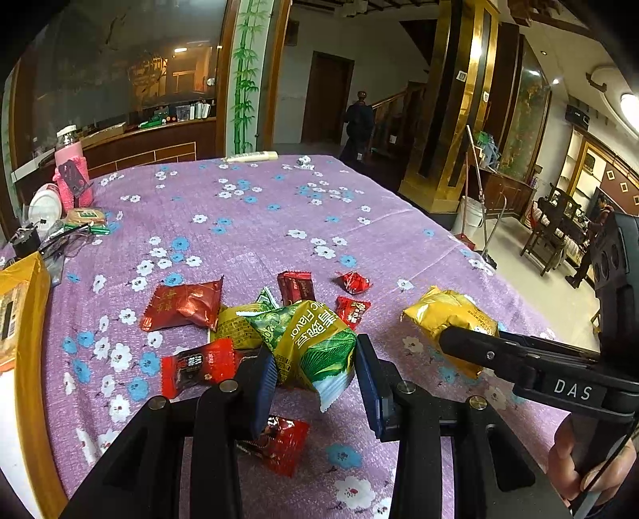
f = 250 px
<question>From the camera, how far is the spot at (286, 273) in cm? No need to be exact.</question>
<answer>~25 centimeters.</answer>
<question>How far is it from the spot at (378, 194) over to the green-and-yellow packet near (316, 343) in cm? No need to be exact. Not visible? Then just say "N/A".</question>
<answer>~45 centimeters.</answer>
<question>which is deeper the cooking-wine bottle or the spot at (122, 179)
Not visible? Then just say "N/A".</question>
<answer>N/A</answer>
<question>Let me know the depth of the spot at (478, 103). (Unit: cm) No need to be exact.</question>
<answer>~133 centimeters.</answer>
